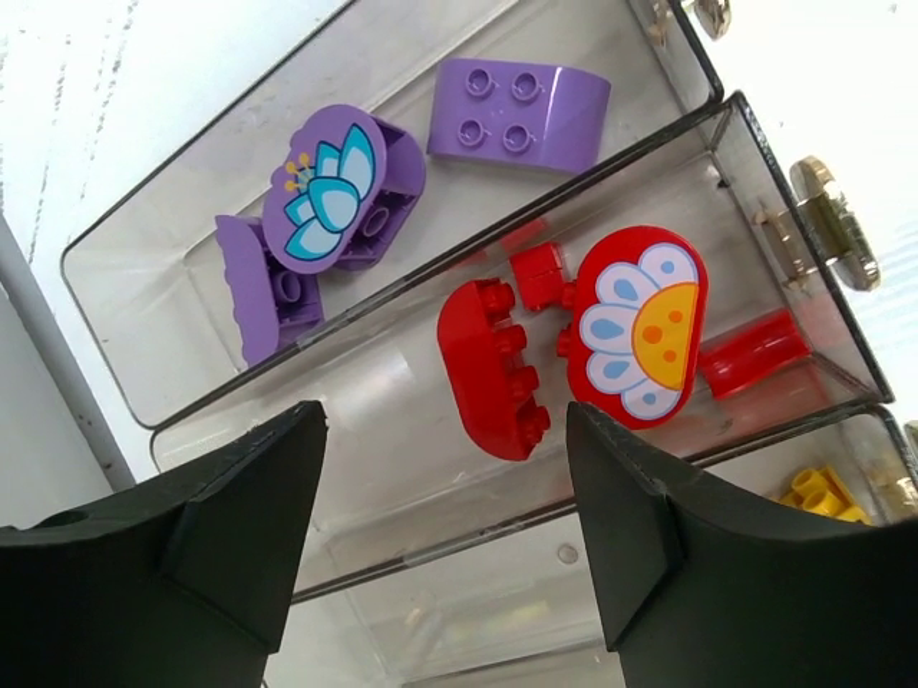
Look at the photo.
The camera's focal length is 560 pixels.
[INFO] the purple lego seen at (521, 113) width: 31 mm
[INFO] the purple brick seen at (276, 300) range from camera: 221 mm
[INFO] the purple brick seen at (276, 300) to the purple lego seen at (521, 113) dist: 116 mm
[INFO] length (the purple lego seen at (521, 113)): 59 mm
